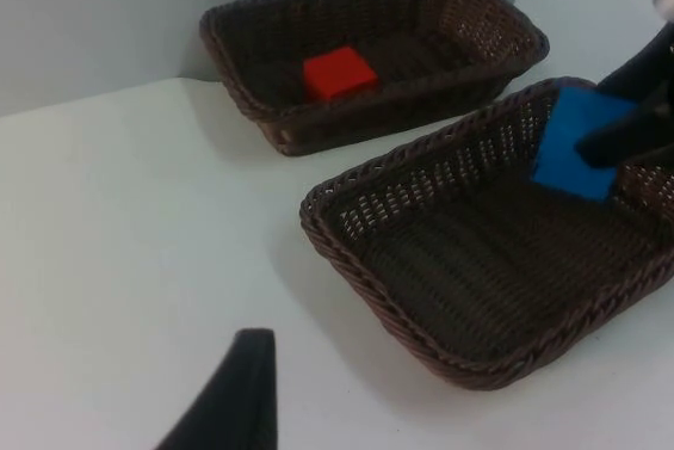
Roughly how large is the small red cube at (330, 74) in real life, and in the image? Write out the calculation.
True size ≈ 5.8 cm
Endpoints: (304, 82), (367, 64)
Size in the image = √((367 - 304)² + (82 - 64)²) = 66 px
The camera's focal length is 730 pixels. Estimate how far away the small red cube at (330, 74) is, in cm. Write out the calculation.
Depth = focal length × true size / size in the image = 730 × 5.8 / 66 = 64.2 cm
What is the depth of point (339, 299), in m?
0.54
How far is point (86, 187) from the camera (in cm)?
62.9
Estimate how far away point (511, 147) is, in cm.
61.3
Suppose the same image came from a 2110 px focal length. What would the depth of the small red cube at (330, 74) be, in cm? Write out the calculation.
Depth = focal length × true size / size in the image = 2110 × 5.8 / 66 = 185.4 cm
